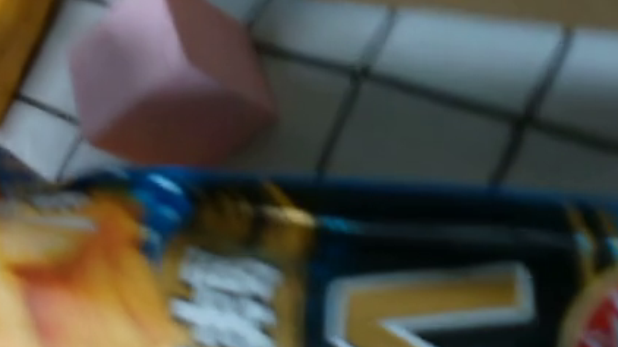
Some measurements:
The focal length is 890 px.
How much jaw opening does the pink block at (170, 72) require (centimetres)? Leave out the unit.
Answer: 4.7
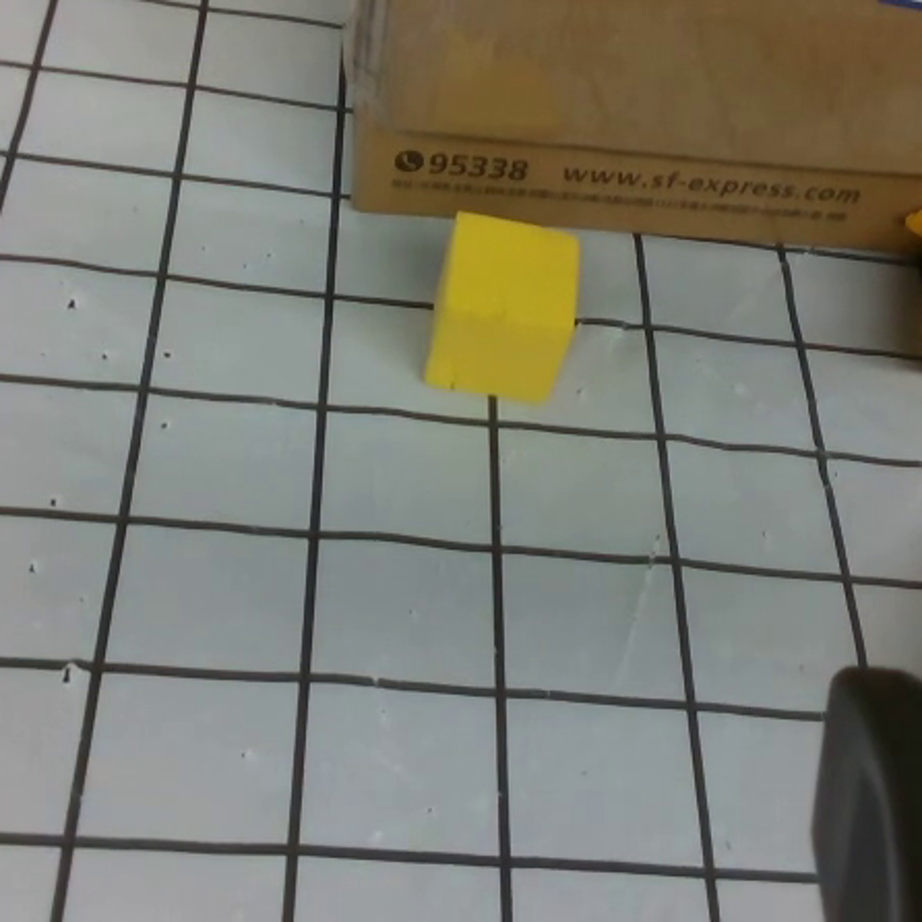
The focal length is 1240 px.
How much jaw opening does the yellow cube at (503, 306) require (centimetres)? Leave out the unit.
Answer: 3.8
